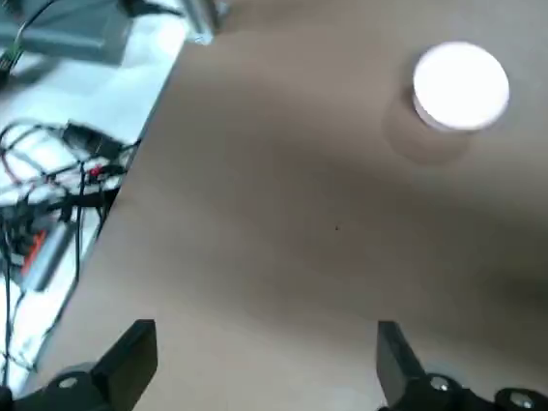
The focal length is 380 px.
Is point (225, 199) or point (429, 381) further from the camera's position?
point (225, 199)

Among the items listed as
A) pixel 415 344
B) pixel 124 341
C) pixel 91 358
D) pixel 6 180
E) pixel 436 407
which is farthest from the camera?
pixel 6 180

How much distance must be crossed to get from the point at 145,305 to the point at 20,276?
175 mm

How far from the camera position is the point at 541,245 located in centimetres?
46.5

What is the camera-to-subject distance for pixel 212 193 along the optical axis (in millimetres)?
515

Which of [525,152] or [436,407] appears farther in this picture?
[525,152]

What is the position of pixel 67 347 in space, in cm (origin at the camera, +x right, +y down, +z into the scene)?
(-26.6, 18.3, 49.0)

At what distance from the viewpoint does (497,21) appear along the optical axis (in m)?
0.532

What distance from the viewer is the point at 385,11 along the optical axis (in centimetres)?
55.0

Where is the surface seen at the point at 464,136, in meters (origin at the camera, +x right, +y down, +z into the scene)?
(0.262, -0.095, 0.502)

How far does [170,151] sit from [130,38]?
202 mm

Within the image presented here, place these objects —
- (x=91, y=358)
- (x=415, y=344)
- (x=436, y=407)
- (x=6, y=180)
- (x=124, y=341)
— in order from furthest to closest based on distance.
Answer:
(x=6, y=180) → (x=91, y=358) → (x=415, y=344) → (x=124, y=341) → (x=436, y=407)

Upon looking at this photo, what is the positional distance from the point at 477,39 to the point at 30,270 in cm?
70.3

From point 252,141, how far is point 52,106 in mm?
309

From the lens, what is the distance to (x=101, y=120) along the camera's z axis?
0.556m

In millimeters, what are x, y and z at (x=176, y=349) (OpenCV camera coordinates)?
(-123, 182, 478)

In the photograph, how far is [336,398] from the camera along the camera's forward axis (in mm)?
450

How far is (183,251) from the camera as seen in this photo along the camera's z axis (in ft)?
1.648

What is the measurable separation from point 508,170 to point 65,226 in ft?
1.993

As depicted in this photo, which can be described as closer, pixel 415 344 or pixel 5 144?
pixel 415 344

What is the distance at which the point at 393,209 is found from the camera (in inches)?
19.29

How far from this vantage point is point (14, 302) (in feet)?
1.682

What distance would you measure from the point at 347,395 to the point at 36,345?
0.406 m
